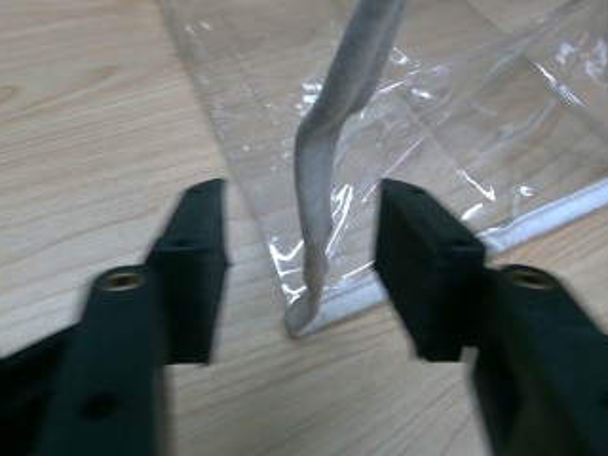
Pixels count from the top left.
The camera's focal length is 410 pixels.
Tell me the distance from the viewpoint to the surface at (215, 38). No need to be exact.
The surface at (215, 38) sits about 23 cm away.

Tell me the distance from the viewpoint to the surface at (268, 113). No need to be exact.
The surface at (268, 113) sits about 21 cm away.

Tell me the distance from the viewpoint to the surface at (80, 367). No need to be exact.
The surface at (80, 367) sits about 5 cm away.

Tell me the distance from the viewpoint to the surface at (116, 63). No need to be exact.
The surface at (116, 63) sits about 21 cm away.

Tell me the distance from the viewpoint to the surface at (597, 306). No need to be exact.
The surface at (597, 306) sits about 17 cm away.

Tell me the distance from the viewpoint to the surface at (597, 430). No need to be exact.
The surface at (597, 430) sits about 5 cm away.

